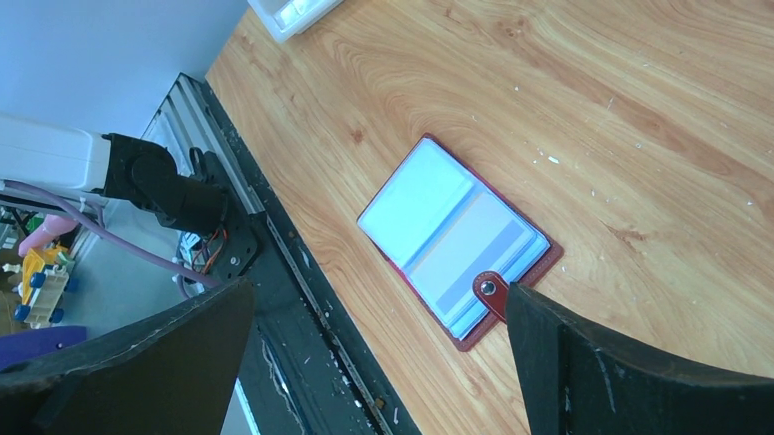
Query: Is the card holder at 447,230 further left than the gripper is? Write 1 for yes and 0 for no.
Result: 0
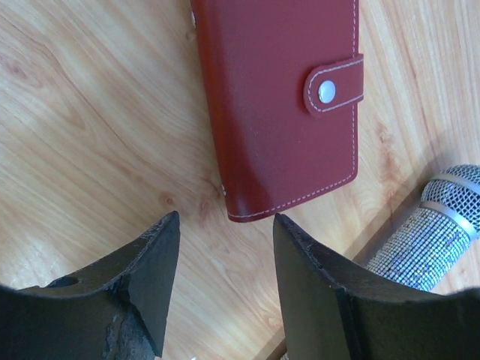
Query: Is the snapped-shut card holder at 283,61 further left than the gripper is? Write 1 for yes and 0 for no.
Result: 0
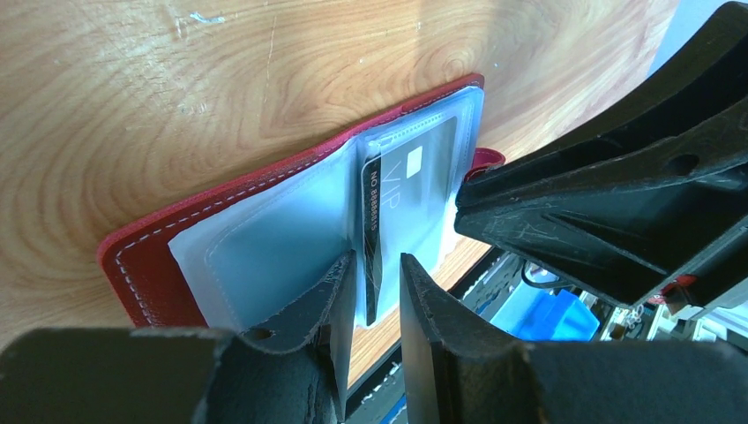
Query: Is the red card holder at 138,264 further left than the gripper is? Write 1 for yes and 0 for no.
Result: 1
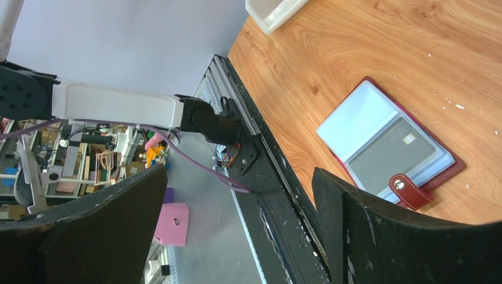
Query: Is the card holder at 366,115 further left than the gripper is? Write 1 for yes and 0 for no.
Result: 0
